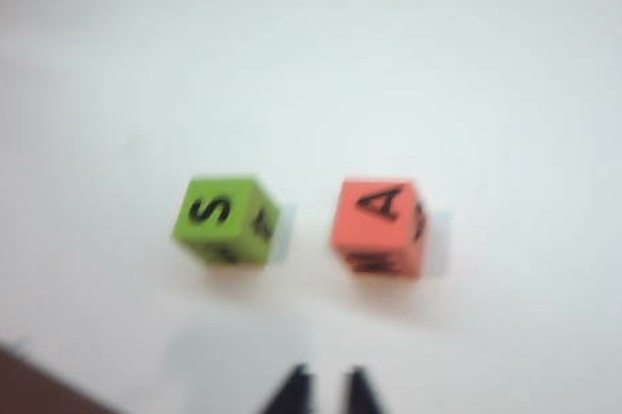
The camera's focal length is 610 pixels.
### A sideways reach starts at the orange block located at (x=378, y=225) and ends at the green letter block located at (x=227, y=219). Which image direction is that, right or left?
Left.

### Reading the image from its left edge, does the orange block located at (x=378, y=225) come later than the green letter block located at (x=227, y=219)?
Yes.

